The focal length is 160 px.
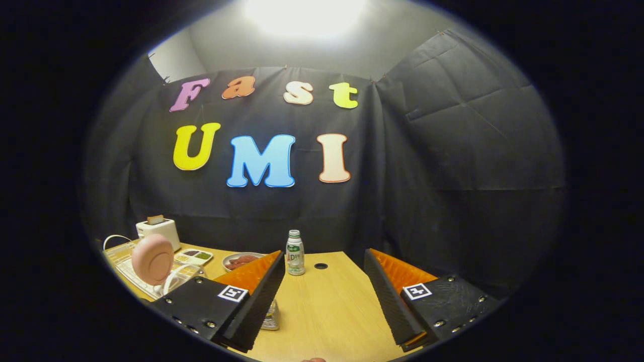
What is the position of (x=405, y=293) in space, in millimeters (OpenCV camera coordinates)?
(44, 68, 65)

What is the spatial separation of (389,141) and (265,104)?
76.4 centimetres

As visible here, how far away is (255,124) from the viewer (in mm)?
772

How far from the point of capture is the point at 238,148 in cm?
74.3

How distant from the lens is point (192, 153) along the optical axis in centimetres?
66.9

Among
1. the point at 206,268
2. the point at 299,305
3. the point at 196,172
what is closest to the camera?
the point at 299,305

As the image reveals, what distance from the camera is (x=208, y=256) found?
1.699ft

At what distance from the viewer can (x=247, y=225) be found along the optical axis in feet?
2.39

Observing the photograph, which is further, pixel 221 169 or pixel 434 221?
pixel 221 169

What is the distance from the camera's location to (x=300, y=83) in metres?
0.85

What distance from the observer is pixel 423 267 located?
0.58 m

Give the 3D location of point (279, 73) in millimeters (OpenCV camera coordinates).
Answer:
(-318, -887, 824)

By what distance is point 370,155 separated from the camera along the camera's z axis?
909 mm

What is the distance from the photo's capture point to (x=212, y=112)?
2.314ft

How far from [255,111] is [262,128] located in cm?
14.7

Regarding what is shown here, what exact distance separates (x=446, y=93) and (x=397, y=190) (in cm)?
63.0

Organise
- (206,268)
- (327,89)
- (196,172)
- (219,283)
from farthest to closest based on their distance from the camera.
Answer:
(327,89) → (196,172) → (206,268) → (219,283)

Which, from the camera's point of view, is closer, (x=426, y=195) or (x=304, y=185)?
(x=426, y=195)

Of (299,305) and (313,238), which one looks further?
(313,238)

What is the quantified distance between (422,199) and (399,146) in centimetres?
35.3

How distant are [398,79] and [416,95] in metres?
0.24

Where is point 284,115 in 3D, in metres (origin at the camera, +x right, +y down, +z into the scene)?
(-0.232, -0.460, 0.814)

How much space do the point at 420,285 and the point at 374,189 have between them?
860mm
